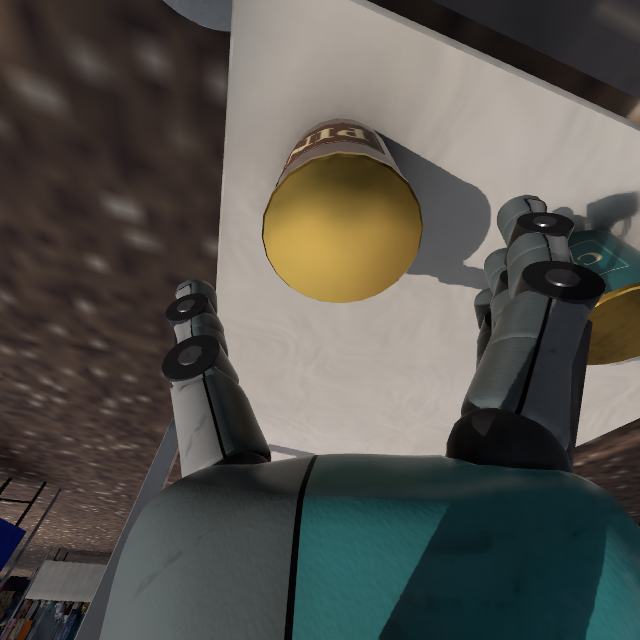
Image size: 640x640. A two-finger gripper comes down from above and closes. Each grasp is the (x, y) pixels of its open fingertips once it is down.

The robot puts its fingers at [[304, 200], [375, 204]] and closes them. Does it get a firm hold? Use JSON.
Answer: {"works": false, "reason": "too_narrow"}

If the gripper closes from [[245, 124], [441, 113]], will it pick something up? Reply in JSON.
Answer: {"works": false, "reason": "slips"}

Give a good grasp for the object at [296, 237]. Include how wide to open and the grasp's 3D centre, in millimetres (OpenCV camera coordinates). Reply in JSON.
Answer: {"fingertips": [[262, 220], [421, 205]], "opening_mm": 90, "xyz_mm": [11, -60, 161]}

